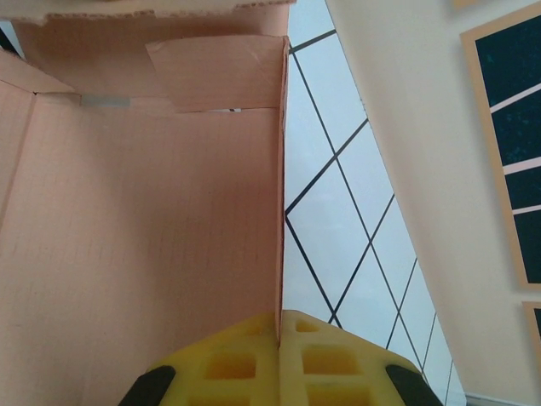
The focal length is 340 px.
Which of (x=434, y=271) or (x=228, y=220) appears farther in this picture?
(x=434, y=271)

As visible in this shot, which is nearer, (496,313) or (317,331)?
(317,331)

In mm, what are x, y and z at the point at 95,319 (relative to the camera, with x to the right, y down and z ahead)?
(-69, 46, 131)

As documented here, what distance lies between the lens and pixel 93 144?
14.4 centimetres

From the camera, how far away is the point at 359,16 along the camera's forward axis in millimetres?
360

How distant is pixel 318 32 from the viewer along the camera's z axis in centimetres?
32.1

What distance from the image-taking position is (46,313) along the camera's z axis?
0.13 metres

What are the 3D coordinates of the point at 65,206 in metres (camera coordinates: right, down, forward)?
(-0.085, 0.001, 0.138)

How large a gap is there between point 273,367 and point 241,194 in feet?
0.27

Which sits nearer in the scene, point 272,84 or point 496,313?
point 272,84

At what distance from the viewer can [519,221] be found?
1.284ft

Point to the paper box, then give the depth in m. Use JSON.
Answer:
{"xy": [143, 254], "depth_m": 0.137}

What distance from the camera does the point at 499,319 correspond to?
0.47m

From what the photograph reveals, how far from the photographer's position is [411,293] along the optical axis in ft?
1.38

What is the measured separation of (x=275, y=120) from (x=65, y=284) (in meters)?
0.11

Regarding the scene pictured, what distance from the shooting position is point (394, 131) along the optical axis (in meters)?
0.40

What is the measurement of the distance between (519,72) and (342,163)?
0.19m

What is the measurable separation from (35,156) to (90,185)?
25 mm
